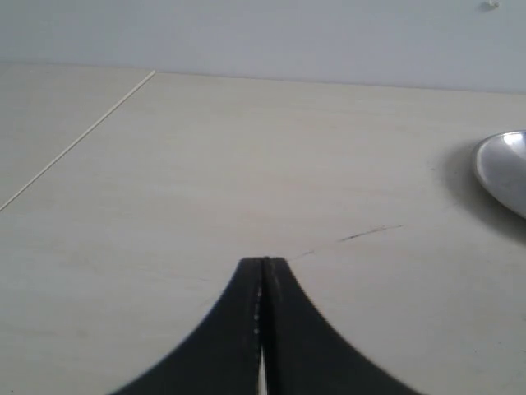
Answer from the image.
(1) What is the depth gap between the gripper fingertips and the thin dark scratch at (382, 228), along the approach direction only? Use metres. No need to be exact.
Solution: 0.25 metres
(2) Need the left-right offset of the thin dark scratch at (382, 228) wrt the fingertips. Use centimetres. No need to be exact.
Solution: 11 centimetres to the right
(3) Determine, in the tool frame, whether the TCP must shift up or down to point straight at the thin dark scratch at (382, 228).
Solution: down
